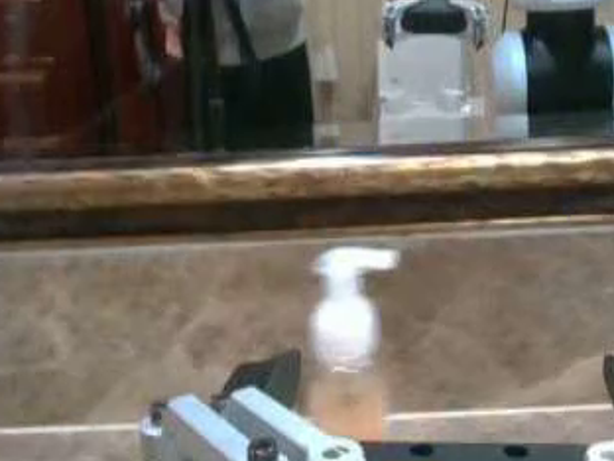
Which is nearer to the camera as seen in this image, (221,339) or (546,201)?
(546,201)

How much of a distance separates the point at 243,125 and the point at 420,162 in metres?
0.924

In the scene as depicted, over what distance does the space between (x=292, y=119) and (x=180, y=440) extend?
1.181 meters

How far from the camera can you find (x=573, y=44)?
31.97 inches

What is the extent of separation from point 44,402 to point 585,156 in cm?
38.6

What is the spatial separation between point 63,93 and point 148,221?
119.9cm

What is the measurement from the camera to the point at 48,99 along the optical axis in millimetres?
1535

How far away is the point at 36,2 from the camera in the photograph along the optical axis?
149.0cm

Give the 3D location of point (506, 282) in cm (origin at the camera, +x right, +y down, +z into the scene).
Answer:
(13.0, 2.6, 39.8)

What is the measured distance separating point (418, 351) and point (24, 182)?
266 mm

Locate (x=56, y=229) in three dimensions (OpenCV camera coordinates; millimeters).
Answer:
(-160, -2, 452)

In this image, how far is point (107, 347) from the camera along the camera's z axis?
46.5cm

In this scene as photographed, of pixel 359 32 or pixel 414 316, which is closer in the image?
pixel 414 316

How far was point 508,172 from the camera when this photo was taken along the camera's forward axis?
37.7 centimetres

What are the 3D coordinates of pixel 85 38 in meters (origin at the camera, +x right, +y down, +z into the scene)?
(-0.481, -0.325, 1.499)

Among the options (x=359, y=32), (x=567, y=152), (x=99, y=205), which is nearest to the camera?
(x=567, y=152)

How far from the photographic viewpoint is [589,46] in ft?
2.665

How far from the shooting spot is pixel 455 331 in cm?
41.3

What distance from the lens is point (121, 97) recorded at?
1517mm

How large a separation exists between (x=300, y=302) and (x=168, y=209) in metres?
0.096

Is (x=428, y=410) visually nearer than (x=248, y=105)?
Yes

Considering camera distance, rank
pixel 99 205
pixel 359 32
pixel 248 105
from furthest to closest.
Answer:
pixel 359 32 > pixel 248 105 > pixel 99 205

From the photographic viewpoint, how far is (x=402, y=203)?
398 mm
